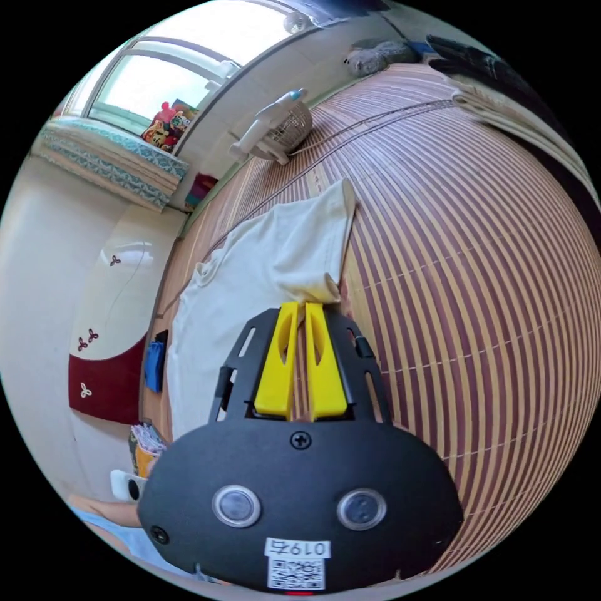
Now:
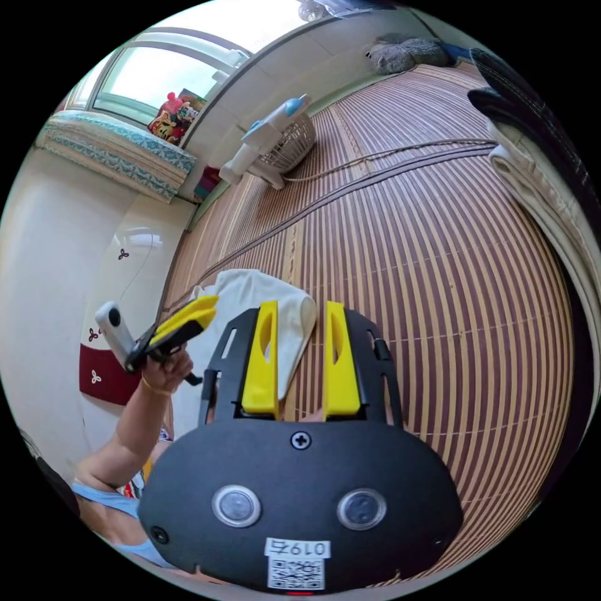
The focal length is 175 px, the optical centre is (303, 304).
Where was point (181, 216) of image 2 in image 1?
[173, 225]
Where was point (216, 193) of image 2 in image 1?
[209, 197]
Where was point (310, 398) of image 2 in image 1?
[379, 263]
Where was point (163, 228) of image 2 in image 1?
[154, 237]
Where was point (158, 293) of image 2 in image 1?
[151, 301]
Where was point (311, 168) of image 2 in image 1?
[314, 140]
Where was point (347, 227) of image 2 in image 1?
[364, 151]
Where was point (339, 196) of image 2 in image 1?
[349, 142]
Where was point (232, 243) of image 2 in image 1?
[239, 214]
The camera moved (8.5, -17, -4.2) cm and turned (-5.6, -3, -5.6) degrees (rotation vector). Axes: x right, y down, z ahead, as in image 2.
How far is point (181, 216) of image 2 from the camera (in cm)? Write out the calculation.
Same point in image 1: (173, 225)
Lens distortion: too large to triangulate
Depth ≈ 144.7 cm
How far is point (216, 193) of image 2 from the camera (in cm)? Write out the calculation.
Same point in image 1: (209, 197)
Lens distortion: too large to triangulate
Depth ≈ 122.2 cm
